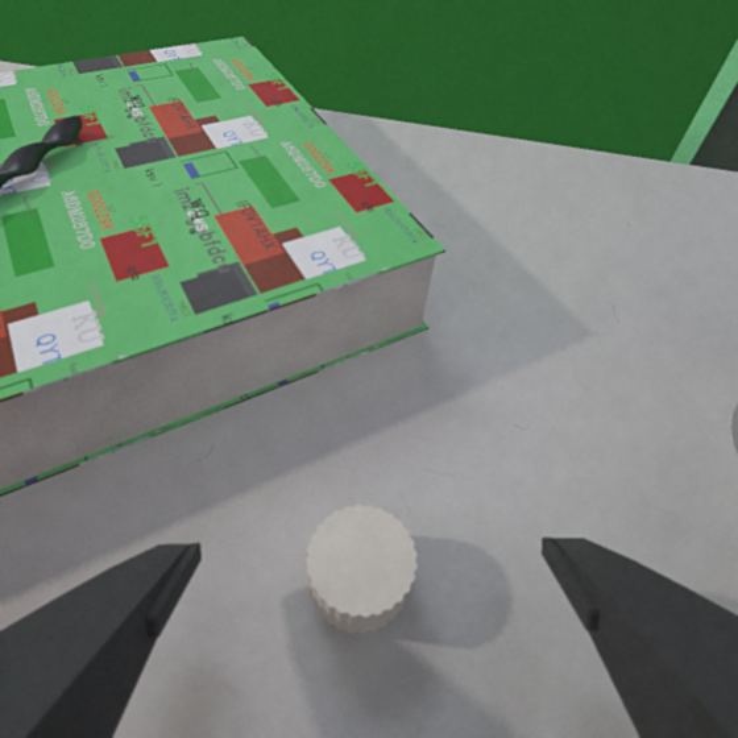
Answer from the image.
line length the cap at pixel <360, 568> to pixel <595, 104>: 54.4 cm
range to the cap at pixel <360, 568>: 11.4 cm
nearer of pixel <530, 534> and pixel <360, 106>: Pixel <530, 534>
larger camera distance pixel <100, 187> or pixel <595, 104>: Pixel <595, 104>
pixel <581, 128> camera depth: 53.2 cm
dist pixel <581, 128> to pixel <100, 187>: 50.9 cm
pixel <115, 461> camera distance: 14.3 cm
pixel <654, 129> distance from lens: 52.1 cm
